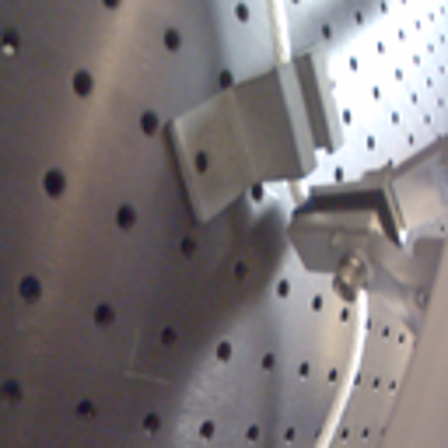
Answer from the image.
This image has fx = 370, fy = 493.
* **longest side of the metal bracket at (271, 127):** 2.2 in
